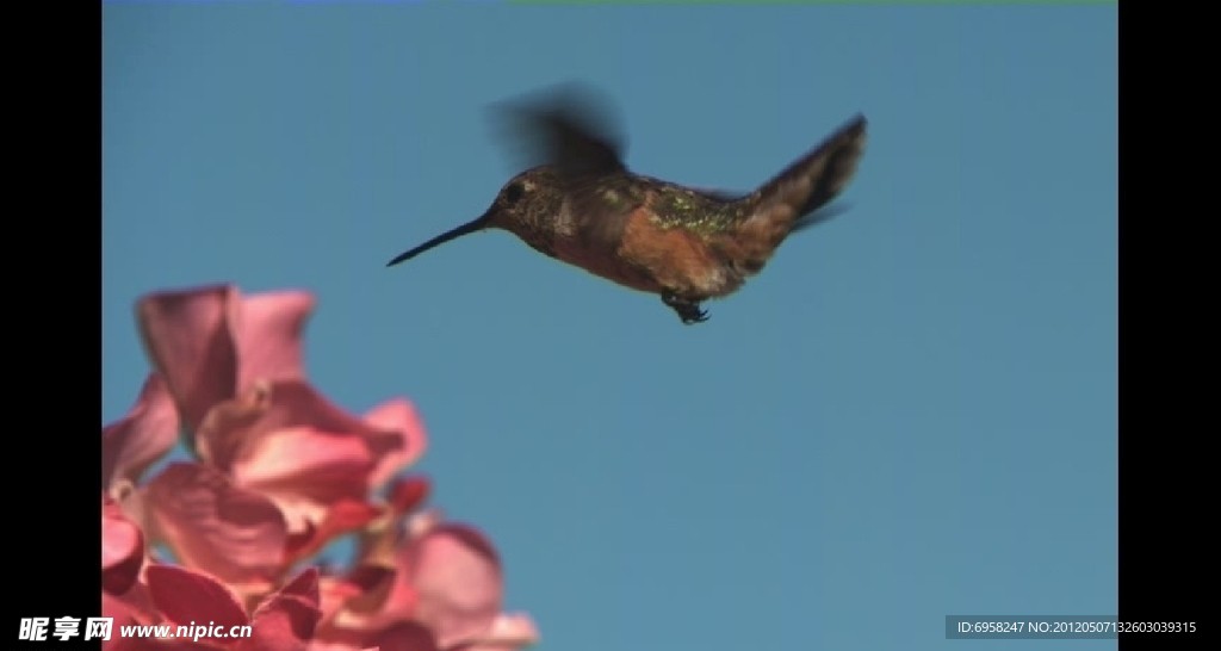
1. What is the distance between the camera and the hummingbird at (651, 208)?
Somewhere near 44.9 cm.
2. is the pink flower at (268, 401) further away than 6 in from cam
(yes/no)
Yes
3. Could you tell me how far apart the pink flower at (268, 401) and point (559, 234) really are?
approx 7.5 cm
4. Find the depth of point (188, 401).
The camera is 32.7 cm from point (188, 401).
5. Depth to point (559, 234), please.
Depth: 39.3 cm.
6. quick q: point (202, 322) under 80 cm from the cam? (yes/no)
Yes
